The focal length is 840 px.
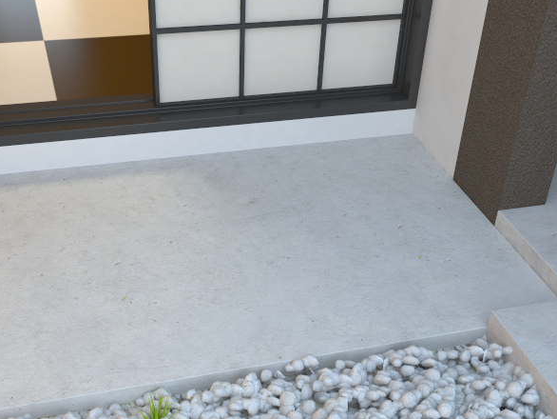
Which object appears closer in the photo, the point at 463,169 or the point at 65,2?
the point at 463,169

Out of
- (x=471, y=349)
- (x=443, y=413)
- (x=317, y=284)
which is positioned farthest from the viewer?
(x=317, y=284)

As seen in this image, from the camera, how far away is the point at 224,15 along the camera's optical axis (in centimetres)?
297

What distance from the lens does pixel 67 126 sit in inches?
115

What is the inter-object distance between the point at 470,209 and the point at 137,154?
1.18 m

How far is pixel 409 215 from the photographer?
280cm

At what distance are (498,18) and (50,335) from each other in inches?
64.1

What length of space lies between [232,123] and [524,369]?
55.8 inches

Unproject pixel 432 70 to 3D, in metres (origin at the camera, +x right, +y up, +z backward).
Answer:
(0.55, 0.49, -3.11)

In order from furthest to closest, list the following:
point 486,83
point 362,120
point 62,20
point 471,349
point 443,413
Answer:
point 62,20
point 362,120
point 486,83
point 471,349
point 443,413

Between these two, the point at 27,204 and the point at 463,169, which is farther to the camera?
the point at 463,169

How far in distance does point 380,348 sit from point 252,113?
45.6 inches

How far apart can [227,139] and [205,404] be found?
127 centimetres

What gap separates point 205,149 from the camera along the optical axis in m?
3.09

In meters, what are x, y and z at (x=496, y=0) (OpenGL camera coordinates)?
(0.66, 0.63, -2.65)

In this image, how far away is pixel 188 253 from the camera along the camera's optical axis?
256cm

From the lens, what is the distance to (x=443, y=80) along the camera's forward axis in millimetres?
3030

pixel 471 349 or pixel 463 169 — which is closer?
pixel 471 349

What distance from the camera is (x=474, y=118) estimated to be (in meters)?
2.84

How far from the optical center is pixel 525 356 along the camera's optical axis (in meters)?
2.14

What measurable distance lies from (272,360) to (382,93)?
145 cm

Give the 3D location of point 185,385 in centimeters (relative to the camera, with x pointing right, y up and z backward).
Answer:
(-24, -45, -211)

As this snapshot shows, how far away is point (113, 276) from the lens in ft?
8.02
